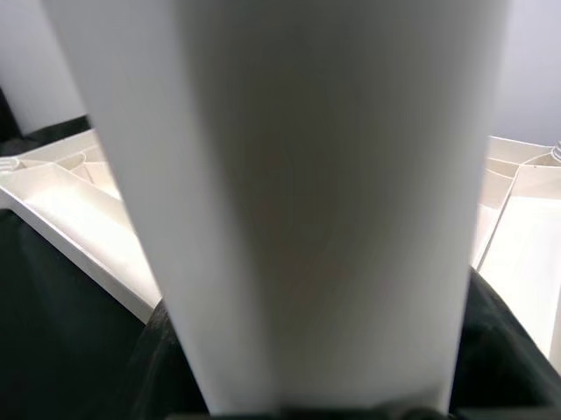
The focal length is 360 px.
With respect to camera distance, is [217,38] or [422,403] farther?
[422,403]

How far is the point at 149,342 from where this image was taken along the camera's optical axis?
0.064 metres

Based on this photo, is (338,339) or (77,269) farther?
(77,269)

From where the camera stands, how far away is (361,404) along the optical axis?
0.064 m

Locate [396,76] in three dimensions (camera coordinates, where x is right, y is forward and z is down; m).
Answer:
(0.014, 0.043, -0.016)

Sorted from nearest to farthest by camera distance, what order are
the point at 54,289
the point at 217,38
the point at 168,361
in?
1. the point at 217,38
2. the point at 168,361
3. the point at 54,289

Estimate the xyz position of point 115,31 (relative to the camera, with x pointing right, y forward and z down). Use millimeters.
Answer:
(-20, 44, -22)

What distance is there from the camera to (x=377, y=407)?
65 mm

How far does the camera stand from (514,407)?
2.31 inches

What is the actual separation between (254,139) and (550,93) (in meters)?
0.375

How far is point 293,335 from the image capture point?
59 millimetres

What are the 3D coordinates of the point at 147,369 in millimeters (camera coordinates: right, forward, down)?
(-23, 60, 28)

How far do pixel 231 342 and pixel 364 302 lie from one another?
24 mm

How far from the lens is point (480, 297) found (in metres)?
0.066

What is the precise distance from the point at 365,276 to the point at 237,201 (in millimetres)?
22

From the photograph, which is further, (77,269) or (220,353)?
(77,269)

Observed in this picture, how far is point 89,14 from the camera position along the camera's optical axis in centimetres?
4.4

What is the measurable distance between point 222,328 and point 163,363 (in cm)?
1.2

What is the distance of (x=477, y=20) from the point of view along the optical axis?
1.70 inches

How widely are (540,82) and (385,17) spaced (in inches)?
14.45

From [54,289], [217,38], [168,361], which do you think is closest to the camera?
[217,38]

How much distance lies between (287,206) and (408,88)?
0.070 feet

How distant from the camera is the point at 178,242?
0.184 feet
